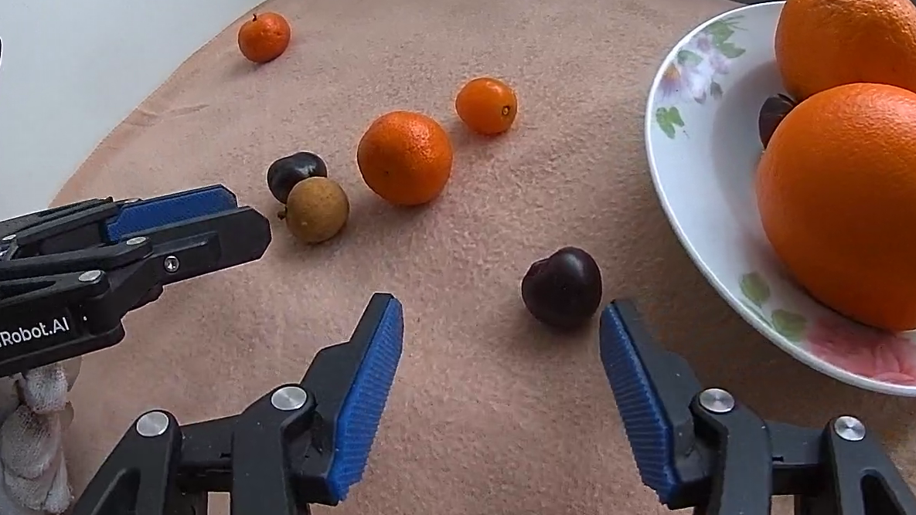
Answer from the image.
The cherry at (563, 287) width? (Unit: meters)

0.025m.

